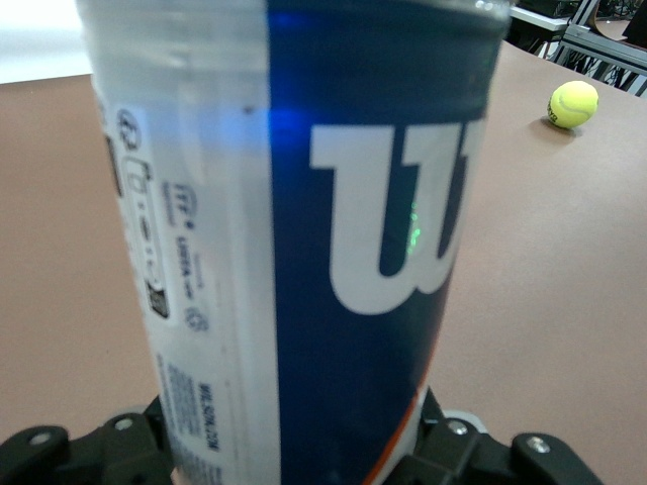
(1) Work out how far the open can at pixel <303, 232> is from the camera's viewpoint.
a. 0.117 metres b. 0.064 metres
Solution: b
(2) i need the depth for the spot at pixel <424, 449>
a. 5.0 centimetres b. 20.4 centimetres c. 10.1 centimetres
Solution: c
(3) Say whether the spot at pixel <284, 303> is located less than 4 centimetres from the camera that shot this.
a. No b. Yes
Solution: a
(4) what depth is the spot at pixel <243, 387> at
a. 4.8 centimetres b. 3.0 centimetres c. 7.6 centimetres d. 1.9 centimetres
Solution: c
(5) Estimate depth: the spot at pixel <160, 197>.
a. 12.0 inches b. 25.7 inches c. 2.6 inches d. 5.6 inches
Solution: c
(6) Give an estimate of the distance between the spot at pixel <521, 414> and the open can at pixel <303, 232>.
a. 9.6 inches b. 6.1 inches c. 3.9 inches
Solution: a
